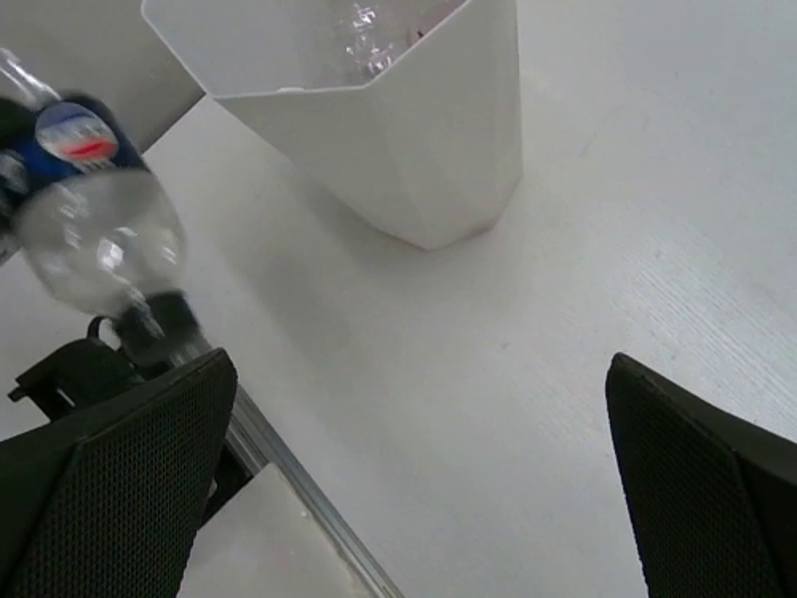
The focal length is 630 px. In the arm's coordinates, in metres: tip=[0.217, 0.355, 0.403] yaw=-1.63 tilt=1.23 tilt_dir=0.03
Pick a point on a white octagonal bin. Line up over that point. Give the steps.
White octagonal bin: at (417, 147)
Spot straight below the gripper: (552, 466)
Gap right in the picture ≈ -0.056 m
Gap up in the picture ≈ 0.175 m
Picture right, in the arm's axes = (cos(yaw), sin(yaw)) = (cos(-1.63), sin(-1.63)) = (-0.059, -0.998)
Picture up, in the arm's axes = (-sin(yaw), cos(yaw)) = (0.998, -0.059)
Move = gap right · picture right + gap up · picture up = -0.056 · (-0.059, -0.998) + 0.175 · (0.998, -0.059) = (0.178, 0.046) m
Target = tip + move = (0.217, 0.355) + (0.178, 0.046) = (0.395, 0.401) m
Length of the move = √(0.178² + 0.046²) = 0.184 m
Lined up before the move (within 0.02 m)? 0.184 ≥ 0.02, so no
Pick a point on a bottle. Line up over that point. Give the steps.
Bottle: at (98, 229)
Spot straight below the gripper: (552, 466)
Gap right in the picture ≈ -0.154 m
Gap up in the picture ≈ 0.074 m
Picture right, in the arm's axes = (cos(yaw), sin(yaw)) = (cos(-1.63), sin(-1.63)) = (-0.059, -0.998)
Picture up, in the arm's axes = (-sin(yaw), cos(yaw)) = (0.998, -0.059)
Move = gap right · picture right + gap up · picture up = -0.154 · (-0.059, -0.998) + 0.074 · (0.998, -0.059) = (0.083, 0.149) m
Target = tip + move = (0.217, 0.355) + (0.083, 0.149) = (0.300, 0.504) m
Length of the move = √(0.083² + 0.149²) = 0.171 m
Lined up before the move (within 0.02 m)? 0.171 ≥ 0.02, so no
